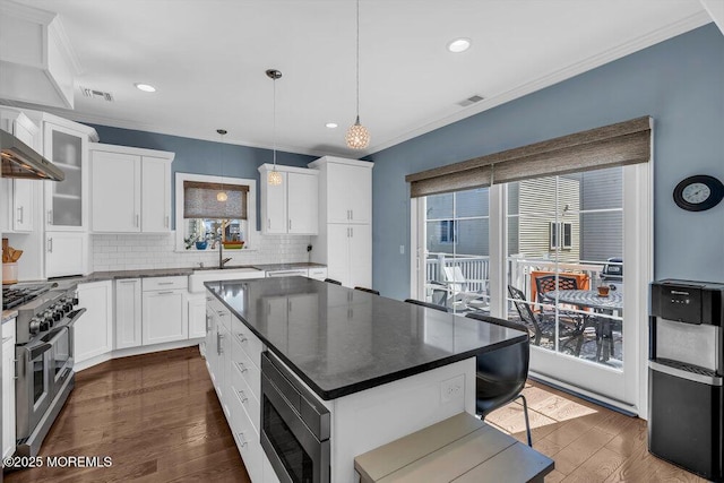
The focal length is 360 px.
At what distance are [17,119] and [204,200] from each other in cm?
209

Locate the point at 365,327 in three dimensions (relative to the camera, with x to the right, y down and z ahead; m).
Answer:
(0.02, 0.40, 1.67)

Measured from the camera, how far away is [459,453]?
1.14 meters

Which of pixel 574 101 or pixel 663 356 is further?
pixel 574 101

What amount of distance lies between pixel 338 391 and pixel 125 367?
3695mm

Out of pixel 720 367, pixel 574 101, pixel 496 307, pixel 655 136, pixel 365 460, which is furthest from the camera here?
pixel 496 307

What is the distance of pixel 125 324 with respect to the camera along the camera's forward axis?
12.9 feet

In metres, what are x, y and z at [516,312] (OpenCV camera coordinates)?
(1.50, 0.69, 3.51)

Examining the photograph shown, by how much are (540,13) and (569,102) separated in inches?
37.2

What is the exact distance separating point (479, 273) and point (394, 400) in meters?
2.92

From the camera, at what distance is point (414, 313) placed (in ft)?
6.43

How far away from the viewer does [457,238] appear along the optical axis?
414 cm

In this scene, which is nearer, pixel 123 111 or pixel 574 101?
pixel 574 101

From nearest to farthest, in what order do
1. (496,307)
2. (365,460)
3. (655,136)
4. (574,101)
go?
(365,460) → (655,136) → (574,101) → (496,307)

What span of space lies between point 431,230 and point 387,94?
5.76ft

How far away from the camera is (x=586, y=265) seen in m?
2.97

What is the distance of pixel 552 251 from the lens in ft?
10.5

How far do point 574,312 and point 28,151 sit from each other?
13.3 feet

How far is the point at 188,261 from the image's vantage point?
15.8 ft

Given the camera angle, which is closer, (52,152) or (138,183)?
(52,152)

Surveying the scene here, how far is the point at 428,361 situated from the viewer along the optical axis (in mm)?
1234

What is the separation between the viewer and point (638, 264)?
2592 mm

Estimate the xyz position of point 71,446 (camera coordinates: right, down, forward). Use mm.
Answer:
(-1871, 1320, 2328)
